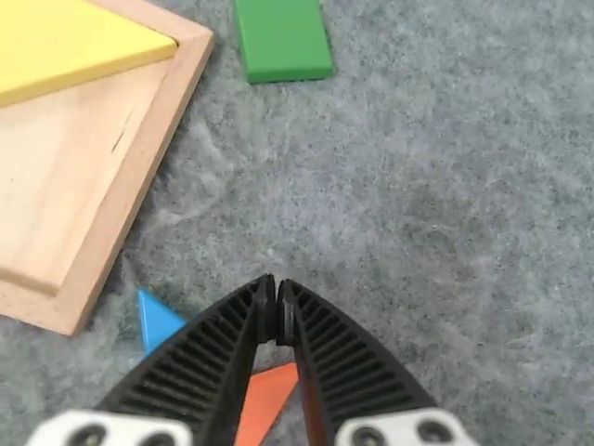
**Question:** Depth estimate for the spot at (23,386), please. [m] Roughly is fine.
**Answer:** The spot at (23,386) sits about 0.14 metres away.

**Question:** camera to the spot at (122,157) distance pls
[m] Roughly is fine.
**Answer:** It's roughly 0.15 metres from the lens.

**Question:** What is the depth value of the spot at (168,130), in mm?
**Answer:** I'd say 155 millimetres.

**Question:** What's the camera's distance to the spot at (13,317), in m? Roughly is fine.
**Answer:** Around 0.13 metres.

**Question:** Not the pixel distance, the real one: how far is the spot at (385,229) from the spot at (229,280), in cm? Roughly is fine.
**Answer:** 7 centimetres

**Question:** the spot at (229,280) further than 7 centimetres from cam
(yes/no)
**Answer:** yes

